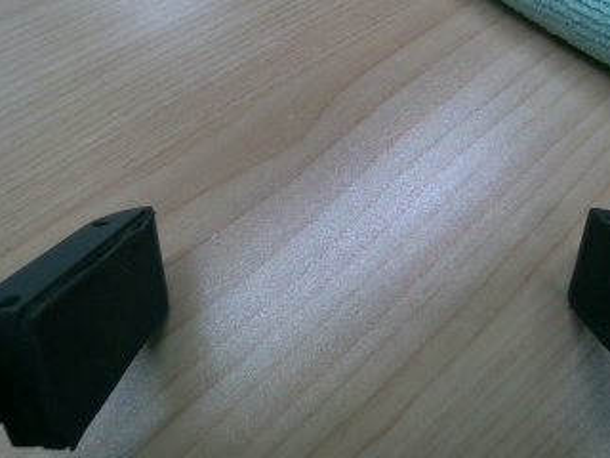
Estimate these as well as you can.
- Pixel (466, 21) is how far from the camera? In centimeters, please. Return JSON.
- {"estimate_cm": 12.8}
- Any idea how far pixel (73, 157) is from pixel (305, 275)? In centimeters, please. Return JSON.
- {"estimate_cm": 7.2}
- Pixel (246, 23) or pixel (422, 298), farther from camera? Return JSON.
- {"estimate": "pixel (246, 23)"}
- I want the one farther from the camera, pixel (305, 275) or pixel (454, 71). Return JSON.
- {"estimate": "pixel (454, 71)"}
